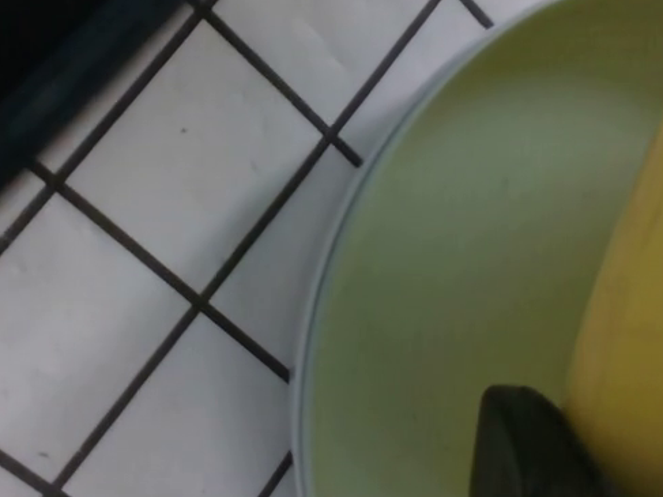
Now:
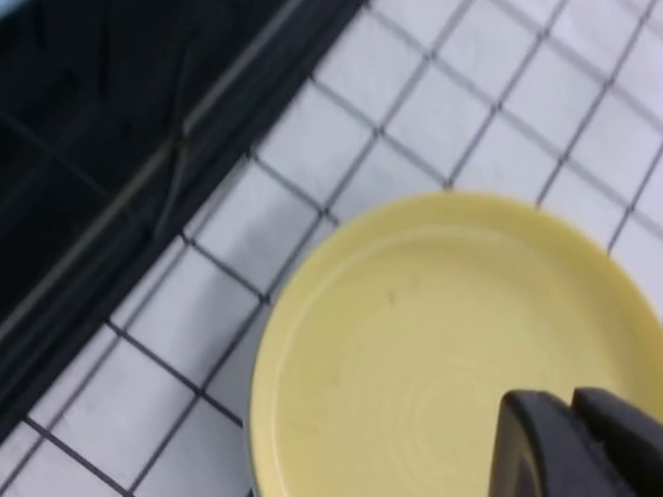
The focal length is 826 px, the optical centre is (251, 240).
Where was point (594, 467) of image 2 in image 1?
on the gripper
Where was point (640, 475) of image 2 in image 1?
on the gripper
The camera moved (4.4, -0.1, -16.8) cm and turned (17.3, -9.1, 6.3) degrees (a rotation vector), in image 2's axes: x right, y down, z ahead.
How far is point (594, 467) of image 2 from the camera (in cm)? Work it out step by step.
Match in image 1: it moves with the camera, so can't triangulate
Depth ≈ 9.1 cm
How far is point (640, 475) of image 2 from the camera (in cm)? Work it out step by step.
Match in image 1: it moves with the camera, so can't triangulate
Depth ≈ 9.4 cm
